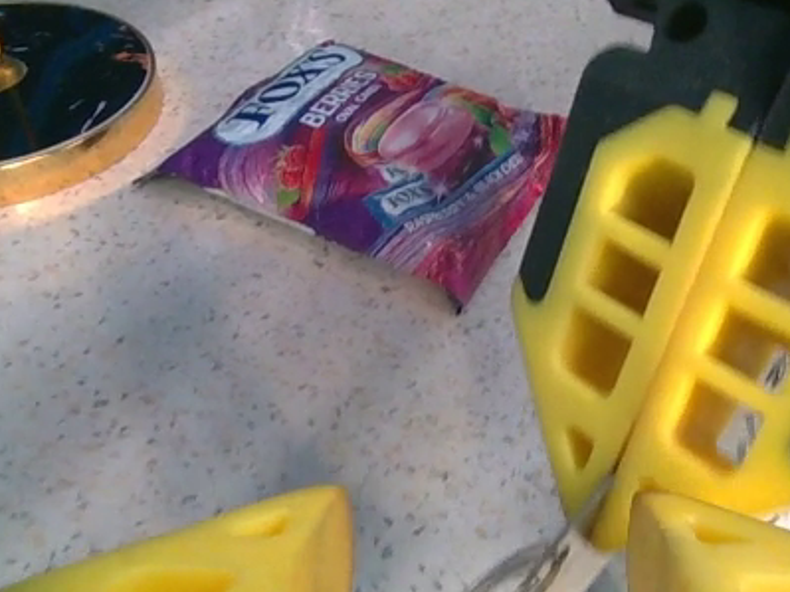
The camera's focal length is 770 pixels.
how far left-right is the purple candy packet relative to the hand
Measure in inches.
It comes to 1.4 inches to the left.
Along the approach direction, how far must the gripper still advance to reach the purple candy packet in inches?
9.6 inches or so.
